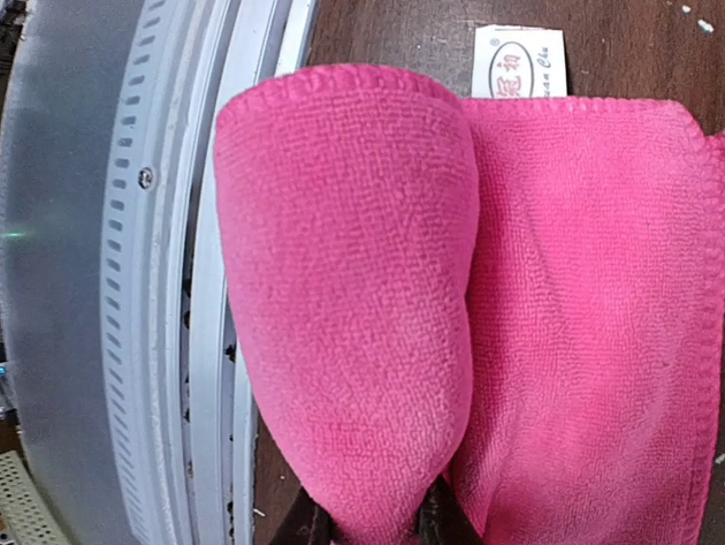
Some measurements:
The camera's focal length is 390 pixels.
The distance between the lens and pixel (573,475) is eight centimetres.
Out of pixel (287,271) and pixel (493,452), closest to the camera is pixel (287,271).
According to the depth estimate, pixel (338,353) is six centimetres from the camera.
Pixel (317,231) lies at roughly six centimetres from the camera.
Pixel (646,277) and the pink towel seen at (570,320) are two centimetres apart.
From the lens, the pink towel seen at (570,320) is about eight centimetres away.
